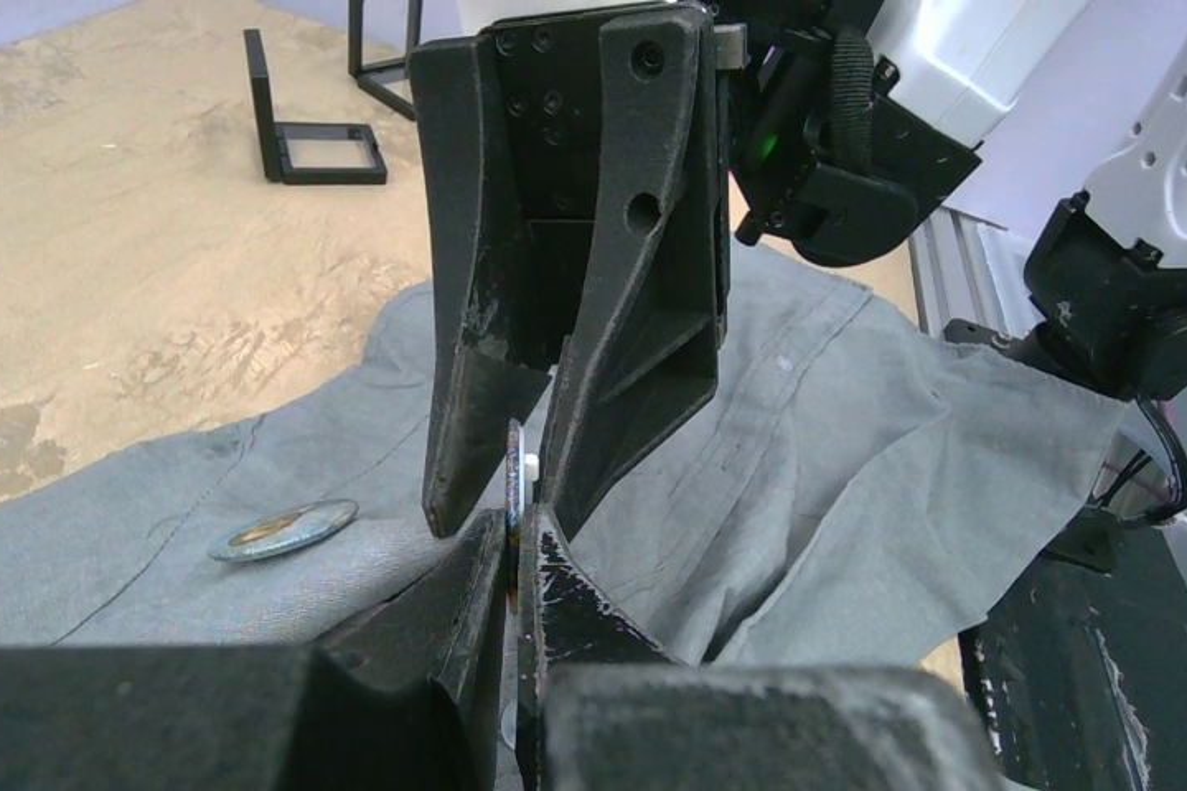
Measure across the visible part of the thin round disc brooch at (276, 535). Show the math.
Physical size ≈ 5.8 cm
Edge pixels: (211, 557), (356, 509)
Size in pixels = sqrt((356 - 211)^2 + (557 - 509)^2) = 153 px
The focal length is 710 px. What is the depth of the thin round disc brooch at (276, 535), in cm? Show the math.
Distance = focal length * physical size / size in pixels = 710 * 5.8 / 153 = 26.9 cm
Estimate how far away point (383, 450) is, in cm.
32.8
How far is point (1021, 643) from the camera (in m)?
0.331
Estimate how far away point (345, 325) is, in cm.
39.1
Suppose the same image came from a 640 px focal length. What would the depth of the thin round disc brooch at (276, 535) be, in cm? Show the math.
Distance = focal length * physical size / size in pixels = 640 * 5.8 / 153 = 24.3 cm
